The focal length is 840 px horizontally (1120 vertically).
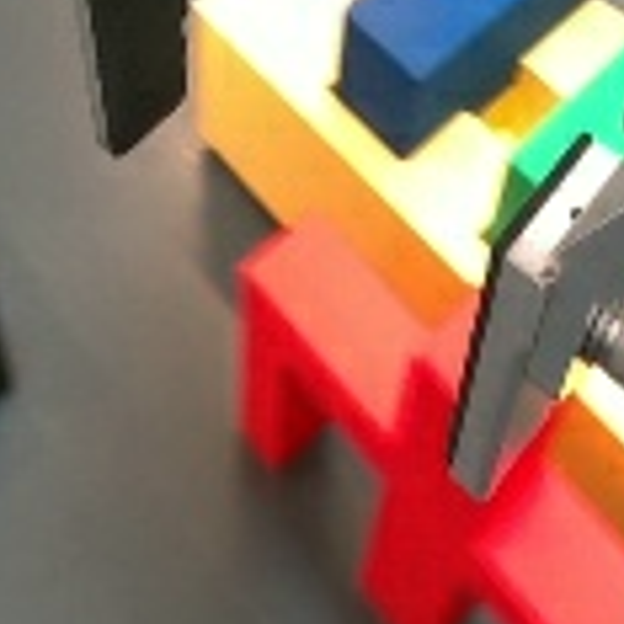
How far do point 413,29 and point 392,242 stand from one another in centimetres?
5.4

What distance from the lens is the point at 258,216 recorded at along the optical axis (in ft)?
1.174

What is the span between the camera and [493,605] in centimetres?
22.2

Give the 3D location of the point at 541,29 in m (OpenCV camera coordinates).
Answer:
(0.086, -0.080, 0.332)

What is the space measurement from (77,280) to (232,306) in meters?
0.063

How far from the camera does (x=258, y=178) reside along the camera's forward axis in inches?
13.86

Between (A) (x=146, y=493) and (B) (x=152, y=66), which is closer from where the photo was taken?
(B) (x=152, y=66)

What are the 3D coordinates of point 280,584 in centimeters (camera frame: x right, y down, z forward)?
(-1.1, 7.0, 27.8)

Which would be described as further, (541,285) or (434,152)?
(434,152)

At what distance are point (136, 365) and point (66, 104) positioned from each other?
0.118 m

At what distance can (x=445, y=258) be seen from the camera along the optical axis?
0.925 ft

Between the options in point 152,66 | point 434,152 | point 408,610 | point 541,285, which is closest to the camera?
point 541,285

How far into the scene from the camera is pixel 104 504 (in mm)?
287

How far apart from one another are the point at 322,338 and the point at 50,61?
0.715 ft

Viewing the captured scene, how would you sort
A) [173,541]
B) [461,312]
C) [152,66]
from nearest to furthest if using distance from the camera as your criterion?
1. [152,66]
2. [461,312]
3. [173,541]

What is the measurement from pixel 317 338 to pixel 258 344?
29 millimetres

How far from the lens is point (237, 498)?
0.959 feet

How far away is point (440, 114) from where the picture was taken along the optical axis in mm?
303

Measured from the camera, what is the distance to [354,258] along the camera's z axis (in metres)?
0.260

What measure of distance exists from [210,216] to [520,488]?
0.586ft

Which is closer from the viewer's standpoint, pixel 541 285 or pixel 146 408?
pixel 541 285

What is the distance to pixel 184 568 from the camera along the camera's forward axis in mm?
278

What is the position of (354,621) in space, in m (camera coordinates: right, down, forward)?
(0.014, 0.078, 0.274)
